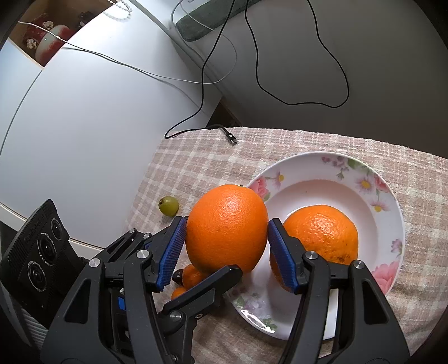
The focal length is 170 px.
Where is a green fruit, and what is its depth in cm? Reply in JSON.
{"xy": [168, 205], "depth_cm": 26.7}
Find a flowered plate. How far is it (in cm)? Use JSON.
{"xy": [335, 180], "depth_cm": 14.4}
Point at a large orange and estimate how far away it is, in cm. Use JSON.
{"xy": [227, 221], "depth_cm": 10.8}
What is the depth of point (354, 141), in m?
0.164
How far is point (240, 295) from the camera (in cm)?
14.0
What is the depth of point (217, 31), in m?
0.325
